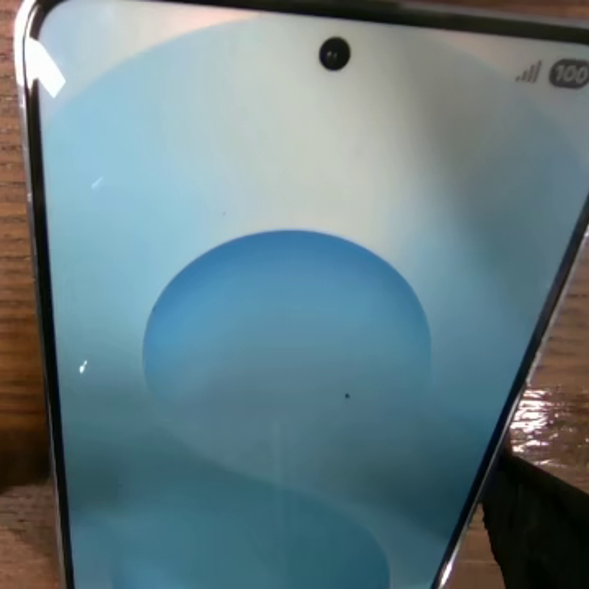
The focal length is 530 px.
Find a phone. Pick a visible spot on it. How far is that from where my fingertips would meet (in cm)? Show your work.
Where the fingertips would meet: at (231, 484), depth ~ 9.5 cm
Phone: at (324, 169), depth ~ 6.4 cm
Forward = object depth - fingertip depth = 6.4 - 9.5 = -3.1 cm
Right of the fingertips ~ 1.2 cm
Down from the fingertips ~ -4.9 cm
Total distance = sqrt(forward**2 + right**2 + down**2) = sqrt((-3.1)**2 + 1.2**2 + (-4.9)**2) = 5.9 cm
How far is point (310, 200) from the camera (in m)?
0.066
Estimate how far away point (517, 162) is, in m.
0.063
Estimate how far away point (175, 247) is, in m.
0.069
